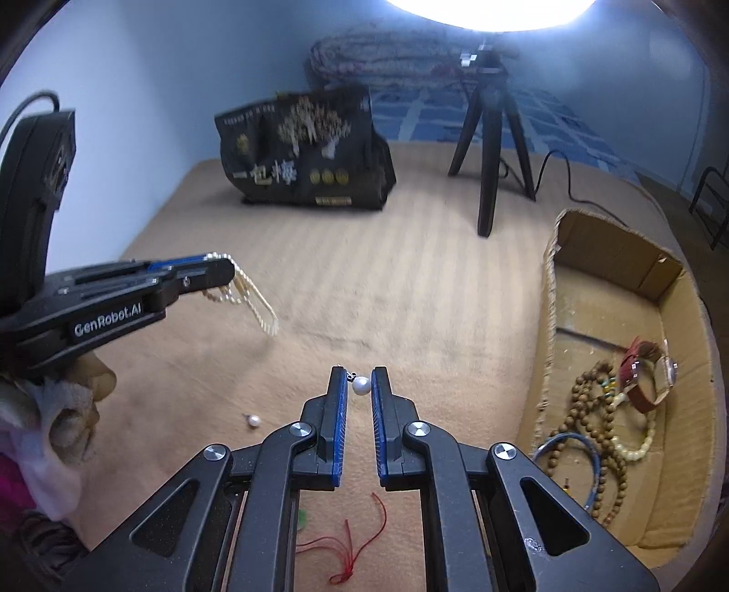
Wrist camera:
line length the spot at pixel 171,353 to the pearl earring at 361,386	23 cm
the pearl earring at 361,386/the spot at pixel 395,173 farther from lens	the spot at pixel 395,173
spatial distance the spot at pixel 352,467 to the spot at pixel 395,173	37 cm
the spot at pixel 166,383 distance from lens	22 cm
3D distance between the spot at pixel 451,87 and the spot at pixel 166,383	112 cm
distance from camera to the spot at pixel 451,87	74 cm
